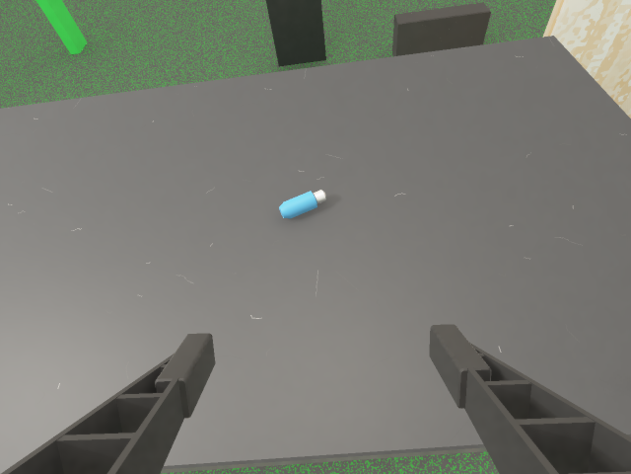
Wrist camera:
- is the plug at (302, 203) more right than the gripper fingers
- no
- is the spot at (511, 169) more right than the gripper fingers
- yes
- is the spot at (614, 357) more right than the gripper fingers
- yes
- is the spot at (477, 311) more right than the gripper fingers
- yes
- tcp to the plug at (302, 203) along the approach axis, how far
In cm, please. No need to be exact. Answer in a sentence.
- Counting only the direction the gripper points, the plug at (302, 203) is ahead of the jaw tips by 27cm.
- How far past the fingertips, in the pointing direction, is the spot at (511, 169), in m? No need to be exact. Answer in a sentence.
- Depth-wise, along the approach, the spot at (511, 169) lies in front of the fingers by 0.30m.
